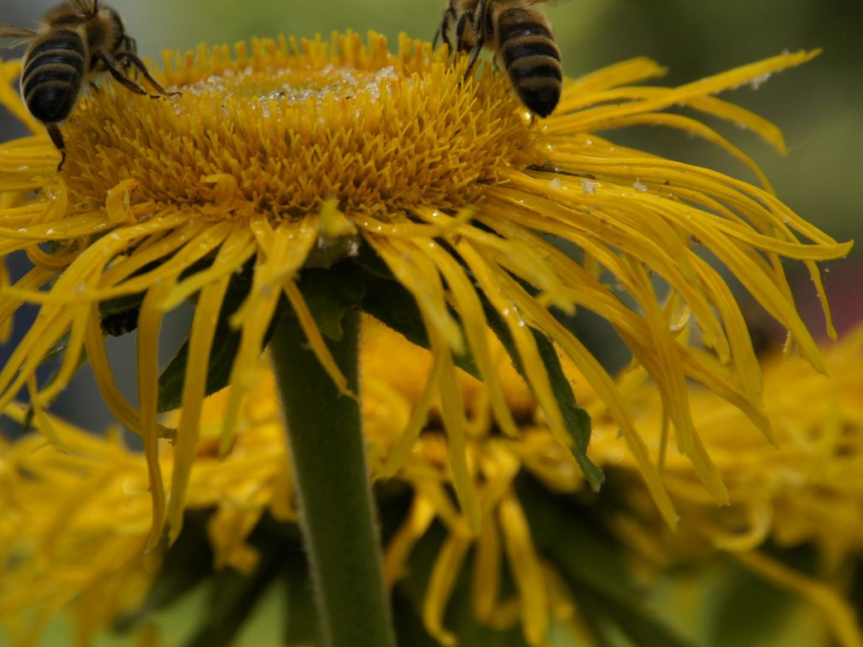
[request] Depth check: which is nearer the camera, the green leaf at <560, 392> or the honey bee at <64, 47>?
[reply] green leaf
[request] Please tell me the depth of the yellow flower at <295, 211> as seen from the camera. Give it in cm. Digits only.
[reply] 11.2
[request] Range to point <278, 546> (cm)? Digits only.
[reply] 14.9
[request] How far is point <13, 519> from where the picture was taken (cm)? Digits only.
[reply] 15.5
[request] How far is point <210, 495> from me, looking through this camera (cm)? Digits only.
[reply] 14.3
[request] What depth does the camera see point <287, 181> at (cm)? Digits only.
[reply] 11.3
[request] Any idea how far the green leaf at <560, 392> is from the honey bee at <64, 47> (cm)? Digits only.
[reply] 5.6
